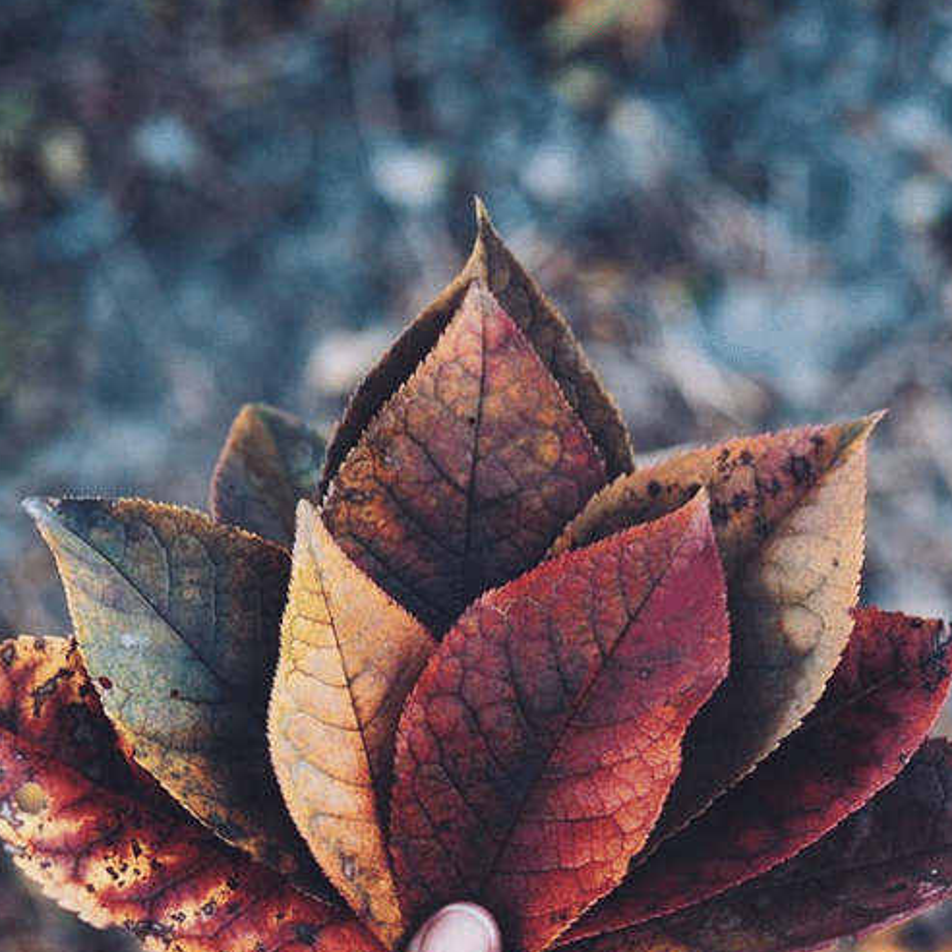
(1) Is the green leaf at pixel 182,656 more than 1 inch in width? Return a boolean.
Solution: True
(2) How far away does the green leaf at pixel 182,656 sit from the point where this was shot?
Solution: I'd say 14.5 inches.
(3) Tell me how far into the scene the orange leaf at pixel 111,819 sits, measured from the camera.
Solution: 14.8 inches or so.
